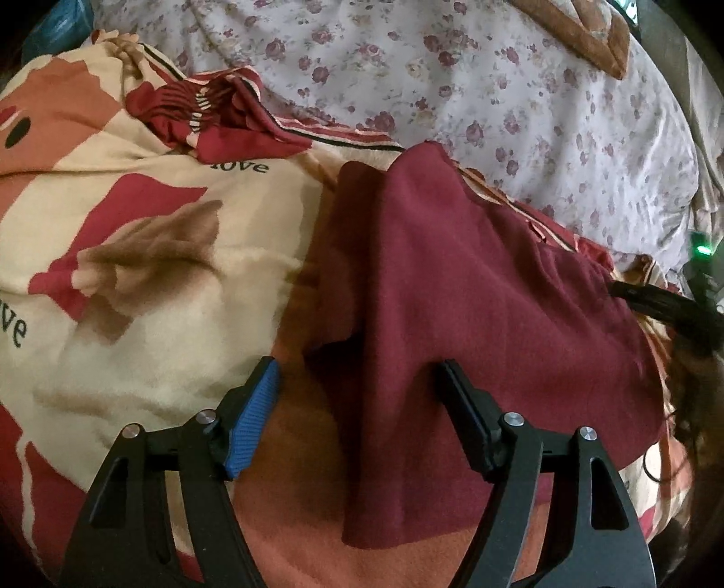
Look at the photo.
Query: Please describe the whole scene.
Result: A maroon cloth lies loosely folded on a cream, orange and red blanket printed with the word "love". White fabric with a floral print is behind it, and dark gripper fingers reach in from the bottom edge. At the right, another dark device with a green light is partly visible near the cloth.
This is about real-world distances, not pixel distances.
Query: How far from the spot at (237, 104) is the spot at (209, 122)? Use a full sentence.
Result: The spot at (237, 104) lies at a distance from the spot at (209, 122) of about 0.036 m.
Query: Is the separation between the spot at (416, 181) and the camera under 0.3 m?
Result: Yes
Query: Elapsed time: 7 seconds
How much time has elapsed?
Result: 7 seconds
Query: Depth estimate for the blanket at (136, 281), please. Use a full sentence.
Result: The camera sees the blanket at (136, 281) at a depth of 0.117 m.
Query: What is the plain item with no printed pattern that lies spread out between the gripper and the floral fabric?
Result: It is a piece of maroon cloth, possibly a garment.
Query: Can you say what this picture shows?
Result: A robot gripper's fingers are in front of a maroon cloth lying on a patterned blanket, with white floral fabric behind.
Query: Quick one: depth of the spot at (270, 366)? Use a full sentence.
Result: The camera sees the spot at (270, 366) at a depth of 0.106 m.
